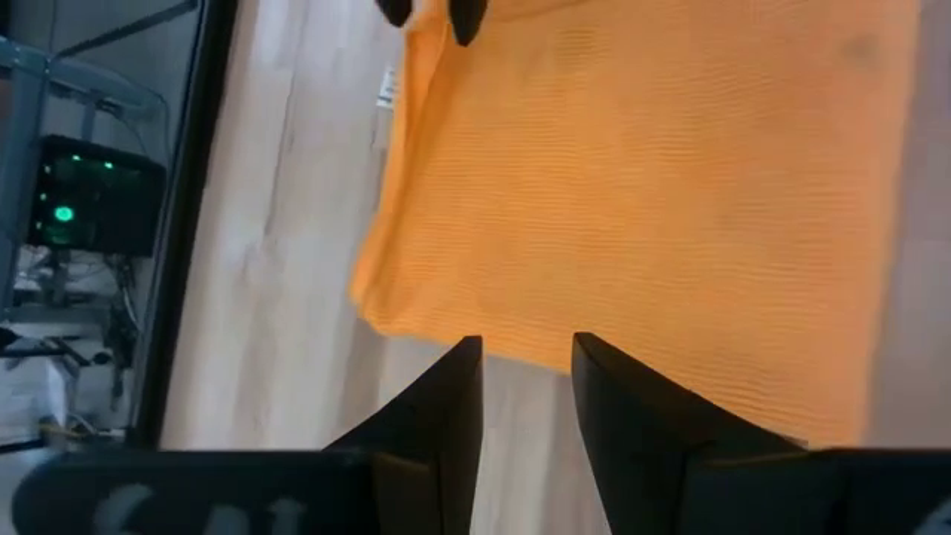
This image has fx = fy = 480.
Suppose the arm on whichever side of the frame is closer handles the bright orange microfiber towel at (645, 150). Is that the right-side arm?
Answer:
Yes
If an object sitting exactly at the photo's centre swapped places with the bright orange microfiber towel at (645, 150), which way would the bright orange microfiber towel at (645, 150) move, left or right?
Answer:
Left
